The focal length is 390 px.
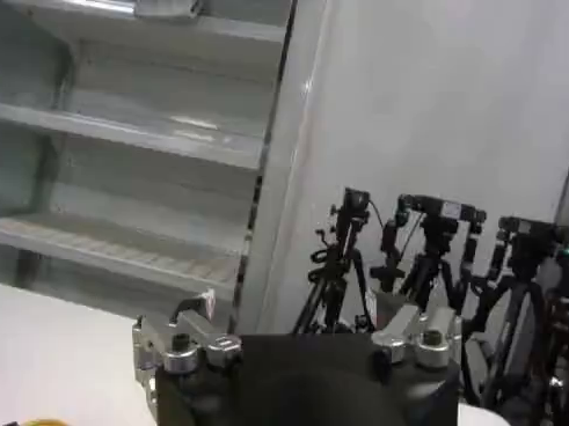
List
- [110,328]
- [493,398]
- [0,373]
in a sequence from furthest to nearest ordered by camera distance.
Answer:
[493,398] → [110,328] → [0,373]

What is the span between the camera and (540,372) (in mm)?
978

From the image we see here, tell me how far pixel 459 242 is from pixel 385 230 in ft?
1.682

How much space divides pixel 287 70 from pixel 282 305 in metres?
0.931

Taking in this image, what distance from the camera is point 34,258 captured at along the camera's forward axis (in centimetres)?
148.2

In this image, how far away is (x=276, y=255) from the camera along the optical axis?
1528mm

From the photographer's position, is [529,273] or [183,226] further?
[183,226]

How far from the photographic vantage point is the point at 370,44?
1.488 meters

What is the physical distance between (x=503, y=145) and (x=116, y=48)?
150.8cm

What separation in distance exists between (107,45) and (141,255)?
81.3 centimetres

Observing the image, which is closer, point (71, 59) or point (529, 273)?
point (529, 273)

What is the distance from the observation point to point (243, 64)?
1332 mm

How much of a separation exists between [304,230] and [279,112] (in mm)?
669

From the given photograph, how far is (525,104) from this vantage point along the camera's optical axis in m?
1.448

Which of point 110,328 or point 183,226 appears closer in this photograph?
point 110,328

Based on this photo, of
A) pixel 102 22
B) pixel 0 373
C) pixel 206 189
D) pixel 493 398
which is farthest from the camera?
pixel 206 189

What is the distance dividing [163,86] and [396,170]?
94.5 centimetres

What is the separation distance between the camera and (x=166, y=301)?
1416 millimetres

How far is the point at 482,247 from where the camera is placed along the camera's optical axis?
148.2 centimetres

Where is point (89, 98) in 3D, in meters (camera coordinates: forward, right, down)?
(1.471, -0.746, -0.436)

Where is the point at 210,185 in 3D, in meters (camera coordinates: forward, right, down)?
(1.415, -0.272, -0.099)

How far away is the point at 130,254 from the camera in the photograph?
116.8 cm

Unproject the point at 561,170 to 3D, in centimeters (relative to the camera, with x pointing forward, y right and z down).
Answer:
(145.8, 106.3, -16.2)
